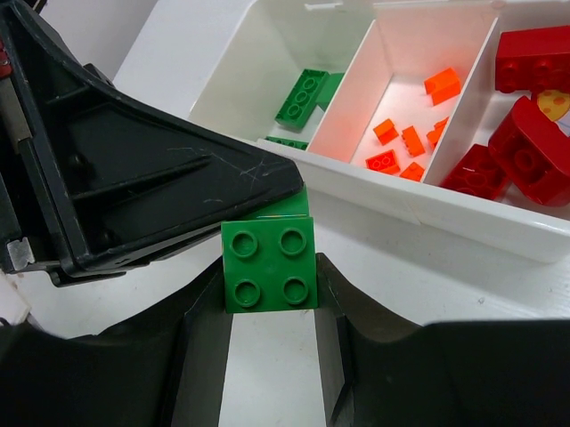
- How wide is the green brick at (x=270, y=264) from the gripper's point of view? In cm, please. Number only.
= 3.3
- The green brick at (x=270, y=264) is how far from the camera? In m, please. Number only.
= 0.126
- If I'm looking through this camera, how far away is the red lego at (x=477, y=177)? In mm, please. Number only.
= 228
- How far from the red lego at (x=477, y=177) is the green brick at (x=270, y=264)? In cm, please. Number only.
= 17.1
